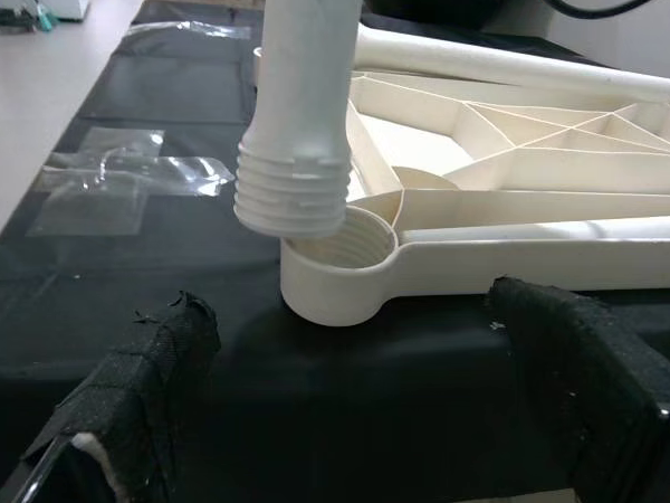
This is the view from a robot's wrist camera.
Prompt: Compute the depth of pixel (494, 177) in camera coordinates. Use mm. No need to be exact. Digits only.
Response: 330

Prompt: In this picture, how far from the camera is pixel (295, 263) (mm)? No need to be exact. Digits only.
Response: 205

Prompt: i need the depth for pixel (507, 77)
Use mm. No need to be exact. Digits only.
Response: 486

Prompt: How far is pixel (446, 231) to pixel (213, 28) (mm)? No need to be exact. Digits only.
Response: 587

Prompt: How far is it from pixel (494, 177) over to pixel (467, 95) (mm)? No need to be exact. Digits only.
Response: 192

